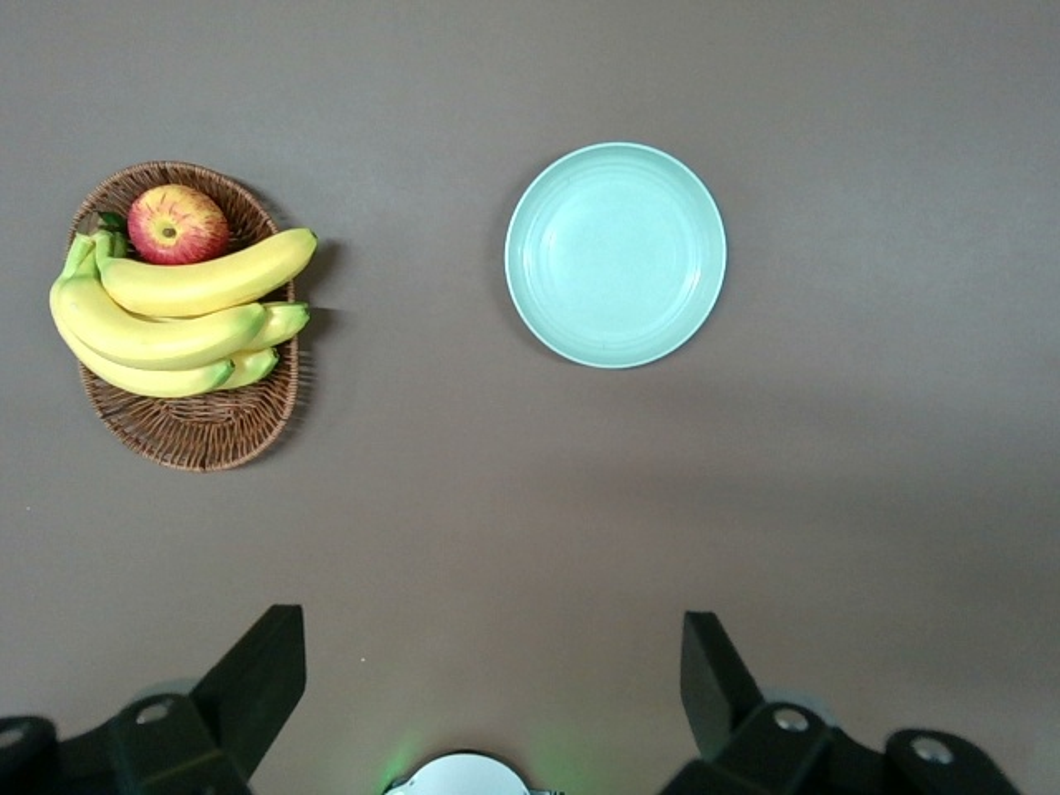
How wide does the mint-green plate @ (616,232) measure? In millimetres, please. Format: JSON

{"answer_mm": 197}

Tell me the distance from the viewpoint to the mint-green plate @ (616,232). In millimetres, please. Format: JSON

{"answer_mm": 589}

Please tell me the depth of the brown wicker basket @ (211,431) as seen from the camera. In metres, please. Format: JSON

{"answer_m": 0.619}

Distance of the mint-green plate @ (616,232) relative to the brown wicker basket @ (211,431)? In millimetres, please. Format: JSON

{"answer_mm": 431}

